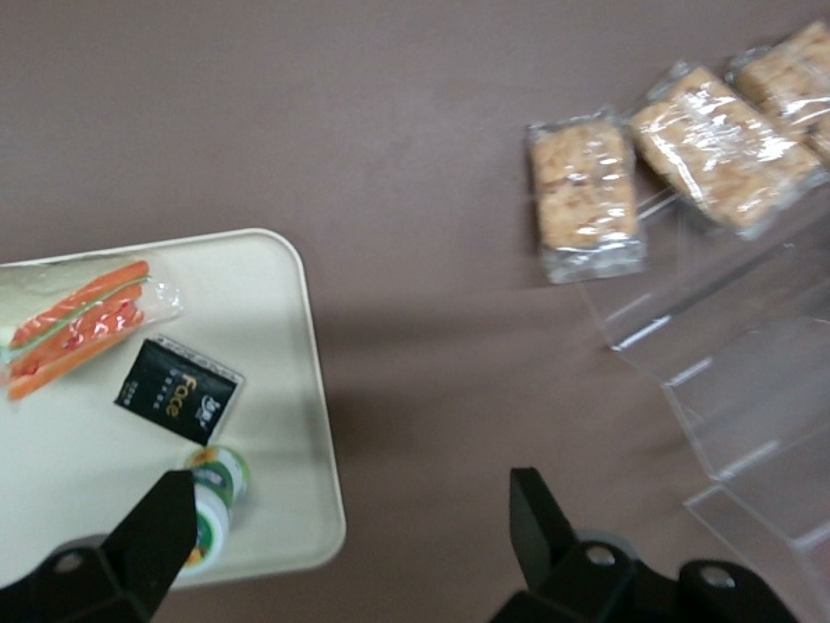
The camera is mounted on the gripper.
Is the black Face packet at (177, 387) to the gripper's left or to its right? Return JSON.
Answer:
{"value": "left"}
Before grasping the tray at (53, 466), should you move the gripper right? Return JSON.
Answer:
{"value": false}
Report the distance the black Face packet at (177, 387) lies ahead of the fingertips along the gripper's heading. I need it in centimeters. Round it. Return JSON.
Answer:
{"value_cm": 22}
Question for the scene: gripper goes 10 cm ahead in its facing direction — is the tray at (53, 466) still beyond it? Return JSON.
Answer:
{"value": true}
